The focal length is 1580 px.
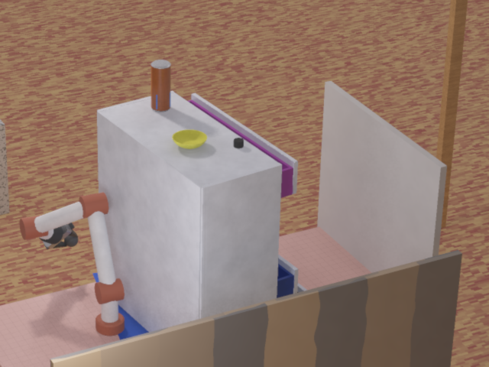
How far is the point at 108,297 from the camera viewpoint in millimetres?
4236

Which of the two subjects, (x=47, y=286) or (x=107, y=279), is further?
(x=47, y=286)

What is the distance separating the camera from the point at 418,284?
13.689 feet

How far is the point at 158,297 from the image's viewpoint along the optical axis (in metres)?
4.213

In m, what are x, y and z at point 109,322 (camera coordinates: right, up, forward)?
(-0.366, -0.377, 4.285)

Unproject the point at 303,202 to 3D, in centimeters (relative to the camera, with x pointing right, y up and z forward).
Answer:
(24.3, -7.7, 646.2)

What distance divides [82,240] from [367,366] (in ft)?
7.120

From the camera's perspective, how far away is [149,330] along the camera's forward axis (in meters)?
4.309

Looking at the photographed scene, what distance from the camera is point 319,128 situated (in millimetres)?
7069

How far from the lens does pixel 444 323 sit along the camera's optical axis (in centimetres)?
428.4

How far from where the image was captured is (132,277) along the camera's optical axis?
14.150ft

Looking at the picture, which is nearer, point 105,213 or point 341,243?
point 105,213

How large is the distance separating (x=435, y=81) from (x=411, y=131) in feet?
1.880

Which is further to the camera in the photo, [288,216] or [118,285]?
[288,216]

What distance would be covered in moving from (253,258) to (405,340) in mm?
501

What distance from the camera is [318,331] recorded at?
407.1cm

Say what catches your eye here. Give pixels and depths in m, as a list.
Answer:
- bowl (189, 138): 4.097 m

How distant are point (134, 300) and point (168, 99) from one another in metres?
0.567
